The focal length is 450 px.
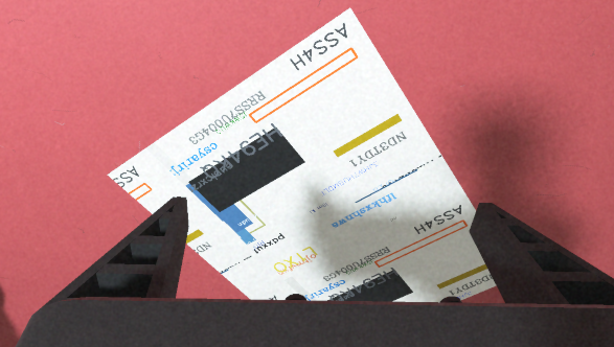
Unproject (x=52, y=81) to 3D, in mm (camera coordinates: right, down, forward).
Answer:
(-167, -60, 275)

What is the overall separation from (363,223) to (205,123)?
0.15m

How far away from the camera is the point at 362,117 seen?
0.31 meters

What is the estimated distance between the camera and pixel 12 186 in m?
0.32

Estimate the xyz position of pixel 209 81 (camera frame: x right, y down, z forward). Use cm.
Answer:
(-6.4, -6.1, 28.6)

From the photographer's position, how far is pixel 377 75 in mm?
295

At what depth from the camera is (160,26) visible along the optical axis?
26.1cm

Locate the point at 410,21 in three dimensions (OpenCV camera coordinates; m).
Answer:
(0.063, -0.094, 0.276)

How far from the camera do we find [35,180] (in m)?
0.32

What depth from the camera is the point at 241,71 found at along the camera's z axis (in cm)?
28.4

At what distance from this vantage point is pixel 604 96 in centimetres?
32.1

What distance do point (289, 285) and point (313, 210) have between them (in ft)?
0.30

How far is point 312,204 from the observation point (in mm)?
355

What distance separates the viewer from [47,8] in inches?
9.76
